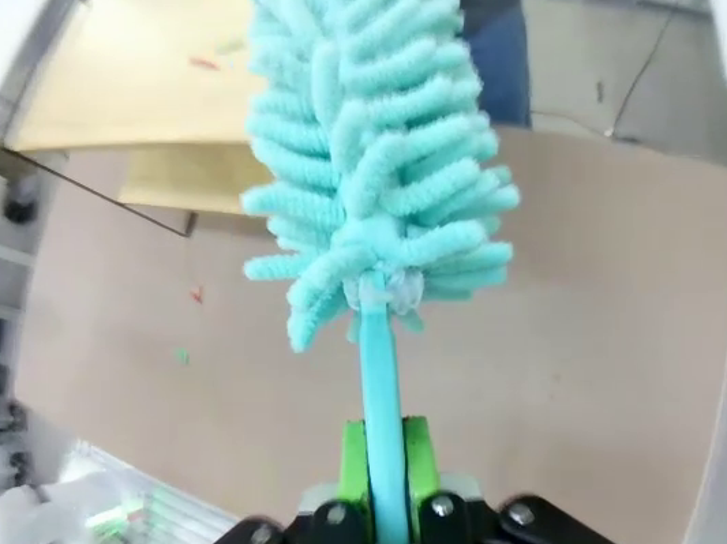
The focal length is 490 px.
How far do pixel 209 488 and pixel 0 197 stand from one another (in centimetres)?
271.9

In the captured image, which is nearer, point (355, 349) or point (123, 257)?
point (355, 349)

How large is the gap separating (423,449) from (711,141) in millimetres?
1726

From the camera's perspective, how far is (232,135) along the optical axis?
1.038 ft

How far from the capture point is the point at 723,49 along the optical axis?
53.8 cm

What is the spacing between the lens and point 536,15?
61.84 inches

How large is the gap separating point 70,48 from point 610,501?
0.796 metres

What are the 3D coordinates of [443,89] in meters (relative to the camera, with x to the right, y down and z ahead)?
(0.023, -0.053, 0.133)

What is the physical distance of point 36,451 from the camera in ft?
6.206

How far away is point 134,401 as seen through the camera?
710 millimetres

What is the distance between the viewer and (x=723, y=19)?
0.544 m

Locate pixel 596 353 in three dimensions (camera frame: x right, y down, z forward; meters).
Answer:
(0.273, 0.093, 0.525)

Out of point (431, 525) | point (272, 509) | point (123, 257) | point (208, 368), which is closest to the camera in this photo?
point (431, 525)

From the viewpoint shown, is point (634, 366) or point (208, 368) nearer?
point (634, 366)

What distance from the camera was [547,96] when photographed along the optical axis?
151.8cm

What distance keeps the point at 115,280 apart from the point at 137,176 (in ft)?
0.872

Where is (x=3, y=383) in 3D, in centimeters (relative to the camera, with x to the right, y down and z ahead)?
(-184.0, 53.4, 198.2)

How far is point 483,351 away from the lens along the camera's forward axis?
1.864ft

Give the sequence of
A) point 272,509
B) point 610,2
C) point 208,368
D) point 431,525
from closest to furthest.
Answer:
1. point 431,525
2. point 272,509
3. point 208,368
4. point 610,2

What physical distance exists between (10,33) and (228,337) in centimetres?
149.6

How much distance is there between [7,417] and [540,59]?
2863mm

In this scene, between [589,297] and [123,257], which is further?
[123,257]

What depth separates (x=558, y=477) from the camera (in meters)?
0.507
